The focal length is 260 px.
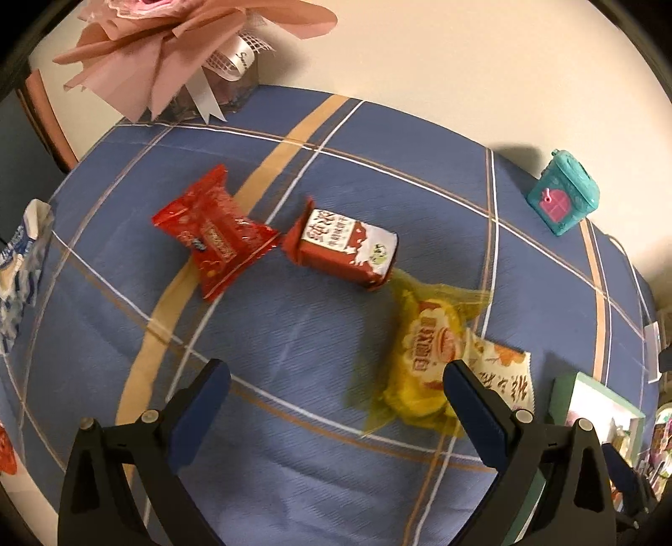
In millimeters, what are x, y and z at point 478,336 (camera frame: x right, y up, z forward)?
(111, -38, 176)

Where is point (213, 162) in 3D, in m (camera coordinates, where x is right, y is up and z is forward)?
(-0.131, 0.136, 0.235)

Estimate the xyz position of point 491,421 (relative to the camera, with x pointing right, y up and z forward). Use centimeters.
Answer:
(5.1, -4.3, 6.5)

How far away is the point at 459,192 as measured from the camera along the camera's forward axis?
24.1 cm

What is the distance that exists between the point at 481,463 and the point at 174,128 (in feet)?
1.705

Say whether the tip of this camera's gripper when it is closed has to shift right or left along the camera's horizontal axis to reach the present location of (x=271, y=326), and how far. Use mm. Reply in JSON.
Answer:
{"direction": "left", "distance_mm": 44}

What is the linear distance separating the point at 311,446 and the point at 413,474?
76 mm

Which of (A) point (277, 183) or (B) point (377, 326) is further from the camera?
(A) point (277, 183)

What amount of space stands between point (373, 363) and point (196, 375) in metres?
0.125

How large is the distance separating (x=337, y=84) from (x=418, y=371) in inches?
15.27

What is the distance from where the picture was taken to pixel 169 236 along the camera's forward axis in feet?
0.645

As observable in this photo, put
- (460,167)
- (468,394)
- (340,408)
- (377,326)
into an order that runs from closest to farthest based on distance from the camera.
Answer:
(468,394)
(340,408)
(377,326)
(460,167)

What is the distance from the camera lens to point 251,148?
0.805 feet

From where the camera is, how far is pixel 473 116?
264mm

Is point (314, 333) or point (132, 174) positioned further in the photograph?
point (132, 174)

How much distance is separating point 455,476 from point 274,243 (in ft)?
0.760

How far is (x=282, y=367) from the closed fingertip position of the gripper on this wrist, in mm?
53

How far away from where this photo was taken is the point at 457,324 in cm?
14.2

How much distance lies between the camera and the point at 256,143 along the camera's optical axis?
24.9cm

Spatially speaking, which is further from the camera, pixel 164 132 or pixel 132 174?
pixel 164 132

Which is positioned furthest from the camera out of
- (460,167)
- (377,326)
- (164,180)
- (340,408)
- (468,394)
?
(460,167)

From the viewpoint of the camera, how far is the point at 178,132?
0.259m

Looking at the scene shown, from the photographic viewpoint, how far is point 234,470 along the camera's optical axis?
0.134 meters

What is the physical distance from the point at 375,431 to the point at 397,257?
0.435ft

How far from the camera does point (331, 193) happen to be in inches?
8.81

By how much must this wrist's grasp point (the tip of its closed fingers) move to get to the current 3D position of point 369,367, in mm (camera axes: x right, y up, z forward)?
(24, -20, 39)

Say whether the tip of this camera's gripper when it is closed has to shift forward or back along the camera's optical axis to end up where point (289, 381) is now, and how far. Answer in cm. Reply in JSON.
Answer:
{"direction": "forward", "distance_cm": 3.2}
